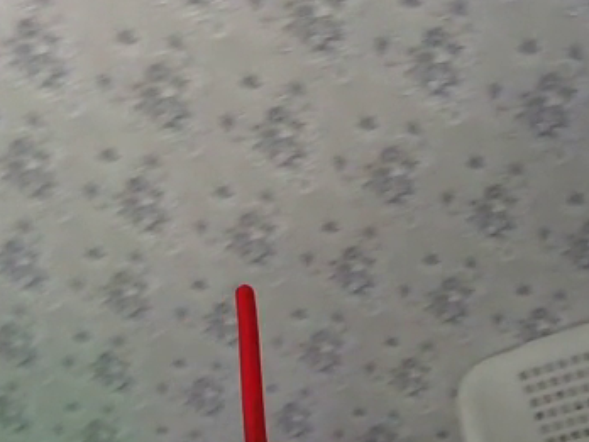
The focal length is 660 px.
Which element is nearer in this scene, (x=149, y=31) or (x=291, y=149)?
(x=149, y=31)

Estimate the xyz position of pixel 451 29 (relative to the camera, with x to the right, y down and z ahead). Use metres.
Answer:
(0.102, -0.125, 0.440)

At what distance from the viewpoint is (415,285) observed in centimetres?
54.2

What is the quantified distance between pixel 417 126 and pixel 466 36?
0.07 metres

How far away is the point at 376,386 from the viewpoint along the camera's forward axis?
0.60 metres

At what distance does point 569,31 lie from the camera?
1.461 feet

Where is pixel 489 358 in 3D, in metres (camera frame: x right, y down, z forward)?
(0.163, 0.115, 0.560)

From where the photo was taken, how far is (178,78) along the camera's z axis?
1.460 feet

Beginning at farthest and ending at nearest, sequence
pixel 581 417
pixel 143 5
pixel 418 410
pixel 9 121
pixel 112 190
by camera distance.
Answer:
1. pixel 418 410
2. pixel 581 417
3. pixel 112 190
4. pixel 9 121
5. pixel 143 5

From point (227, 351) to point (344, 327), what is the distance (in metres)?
0.10

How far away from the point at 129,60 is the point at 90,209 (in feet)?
0.40

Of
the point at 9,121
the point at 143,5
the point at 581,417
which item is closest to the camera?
the point at 143,5

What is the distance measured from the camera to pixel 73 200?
48.6 cm

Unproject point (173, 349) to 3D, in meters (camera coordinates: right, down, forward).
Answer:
(-0.105, 0.111, 0.564)

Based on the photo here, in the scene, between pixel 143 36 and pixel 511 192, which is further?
pixel 511 192

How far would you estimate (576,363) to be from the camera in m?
0.54

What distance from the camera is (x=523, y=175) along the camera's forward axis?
1.632 feet

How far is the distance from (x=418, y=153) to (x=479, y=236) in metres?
0.09

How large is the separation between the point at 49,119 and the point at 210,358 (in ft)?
0.80

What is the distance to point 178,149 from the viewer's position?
47.1 cm

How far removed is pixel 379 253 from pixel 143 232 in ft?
0.61

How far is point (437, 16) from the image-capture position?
435 millimetres
